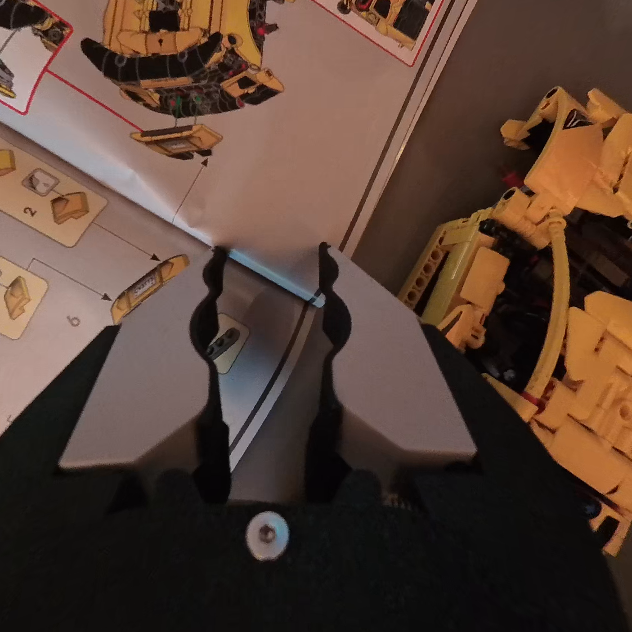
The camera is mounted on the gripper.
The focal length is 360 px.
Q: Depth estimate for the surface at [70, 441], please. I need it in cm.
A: 6.3 cm
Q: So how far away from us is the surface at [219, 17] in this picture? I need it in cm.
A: 14.2 cm
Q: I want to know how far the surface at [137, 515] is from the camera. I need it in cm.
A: 5.2 cm
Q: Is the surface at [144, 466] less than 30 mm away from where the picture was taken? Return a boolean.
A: false
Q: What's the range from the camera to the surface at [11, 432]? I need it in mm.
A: 63 mm
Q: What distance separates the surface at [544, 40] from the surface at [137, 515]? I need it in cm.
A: 28.3 cm
